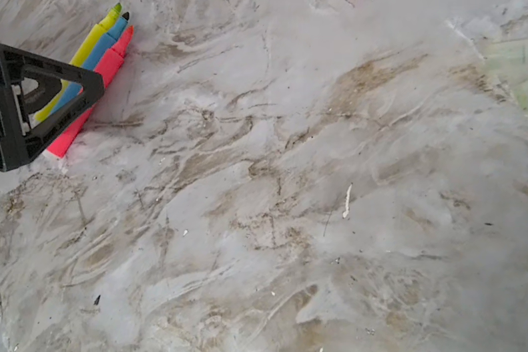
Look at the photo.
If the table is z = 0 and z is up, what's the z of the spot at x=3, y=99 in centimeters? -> It's 10.2 centimeters up.
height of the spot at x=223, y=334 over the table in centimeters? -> It's 0.0 centimeters up.
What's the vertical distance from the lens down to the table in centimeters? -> The camera is at 23.7 centimeters.
